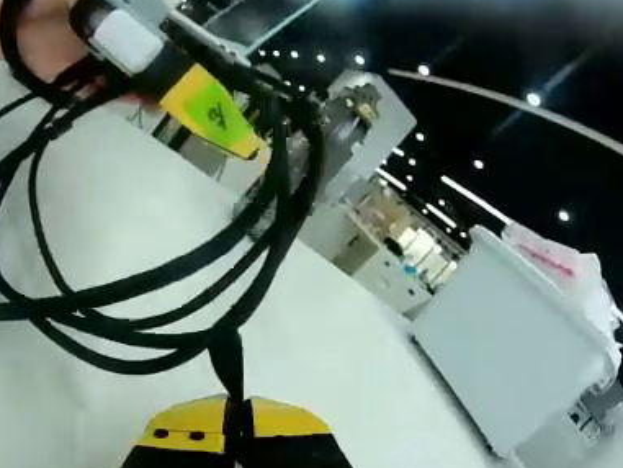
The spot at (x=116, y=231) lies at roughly 20.7 centimetres from the camera.
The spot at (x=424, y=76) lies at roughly 395.1 centimetres from the camera.
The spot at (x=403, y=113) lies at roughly 511.3 centimetres from the camera.
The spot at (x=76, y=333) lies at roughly 12.1 centimetres from the camera.
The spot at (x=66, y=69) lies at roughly 15.5 centimetres from the camera.
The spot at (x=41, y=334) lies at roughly 10.3 centimetres from the camera.
